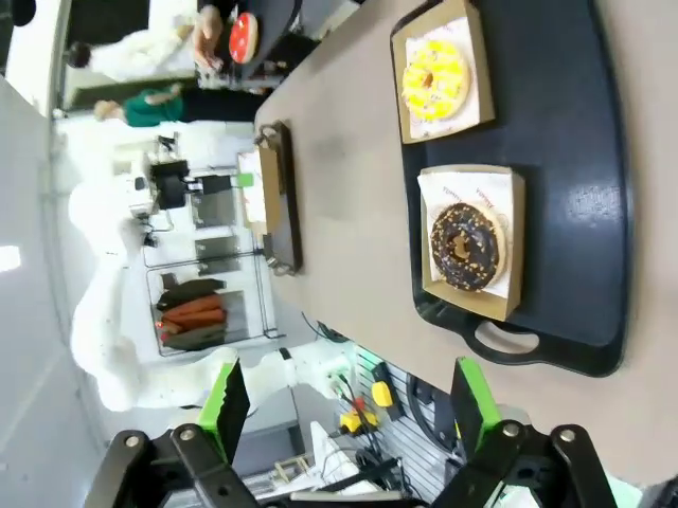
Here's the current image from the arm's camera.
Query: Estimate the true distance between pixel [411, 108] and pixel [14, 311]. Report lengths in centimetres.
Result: 333.9 cm
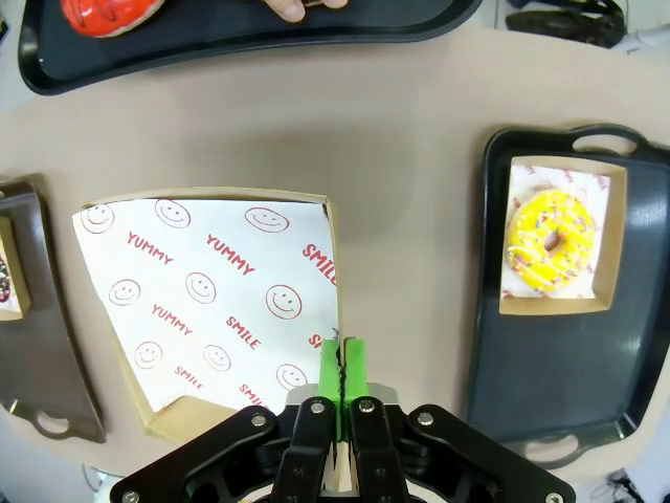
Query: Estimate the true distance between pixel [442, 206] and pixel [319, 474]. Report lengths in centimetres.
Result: 30.2 cm
